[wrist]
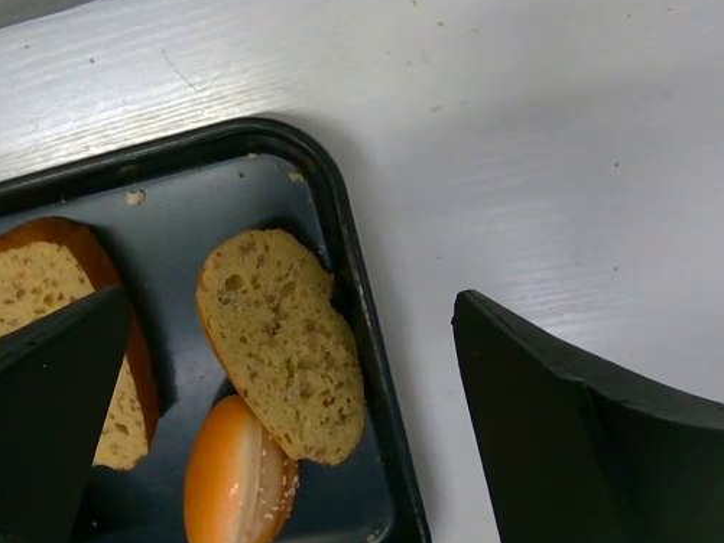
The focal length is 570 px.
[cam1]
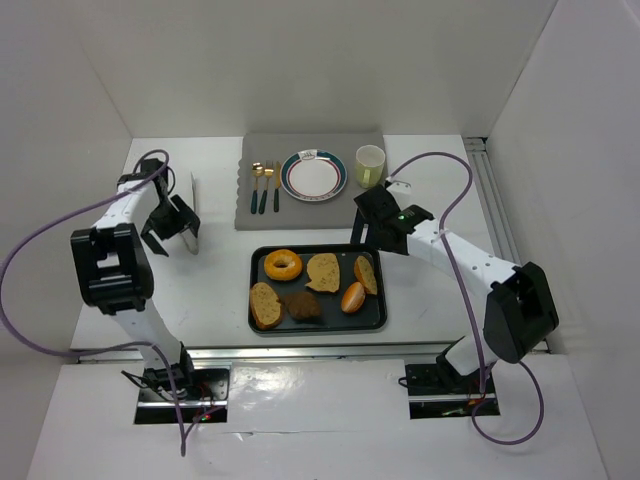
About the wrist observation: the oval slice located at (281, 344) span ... 0.105 m
